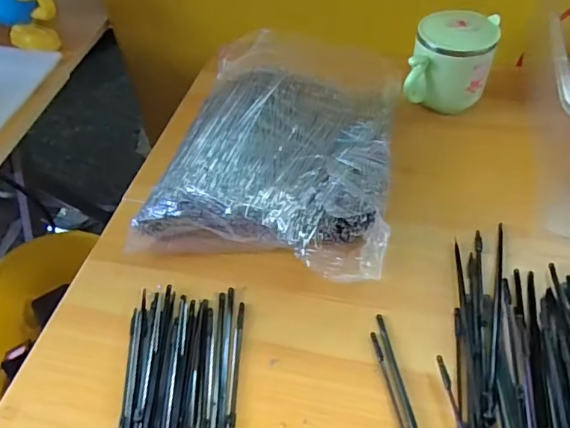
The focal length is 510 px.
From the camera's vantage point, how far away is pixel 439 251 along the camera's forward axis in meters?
0.424

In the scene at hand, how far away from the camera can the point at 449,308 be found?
392 millimetres

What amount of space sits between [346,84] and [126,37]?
344 mm

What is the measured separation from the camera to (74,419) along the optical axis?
0.358 m

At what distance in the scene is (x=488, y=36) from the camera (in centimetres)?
50.3

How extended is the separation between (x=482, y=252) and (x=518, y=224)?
4.7 cm

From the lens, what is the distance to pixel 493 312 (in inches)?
15.18

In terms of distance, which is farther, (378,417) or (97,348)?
(97,348)

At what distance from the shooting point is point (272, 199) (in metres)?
0.394

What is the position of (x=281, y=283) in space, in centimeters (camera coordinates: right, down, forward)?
(-0.3, 5.7, 41.7)

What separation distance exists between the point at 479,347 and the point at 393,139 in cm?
23.4

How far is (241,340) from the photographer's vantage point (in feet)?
1.264

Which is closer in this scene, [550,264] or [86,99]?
[550,264]

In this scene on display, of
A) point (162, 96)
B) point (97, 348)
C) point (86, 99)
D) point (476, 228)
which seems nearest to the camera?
point (97, 348)

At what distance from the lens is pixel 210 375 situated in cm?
36.7

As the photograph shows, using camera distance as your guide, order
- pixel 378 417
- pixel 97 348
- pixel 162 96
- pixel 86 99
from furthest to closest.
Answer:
pixel 86 99
pixel 162 96
pixel 97 348
pixel 378 417

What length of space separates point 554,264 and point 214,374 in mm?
281

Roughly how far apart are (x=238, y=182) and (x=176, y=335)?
13.0 cm

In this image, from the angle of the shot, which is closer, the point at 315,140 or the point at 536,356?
the point at 536,356

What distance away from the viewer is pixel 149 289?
0.413 meters

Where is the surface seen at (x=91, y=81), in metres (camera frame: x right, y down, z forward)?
(-0.640, -0.437, 1.687)

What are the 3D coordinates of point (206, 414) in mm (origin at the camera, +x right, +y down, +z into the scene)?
(-54, 137, 348)

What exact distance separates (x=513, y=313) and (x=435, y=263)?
0.069 meters
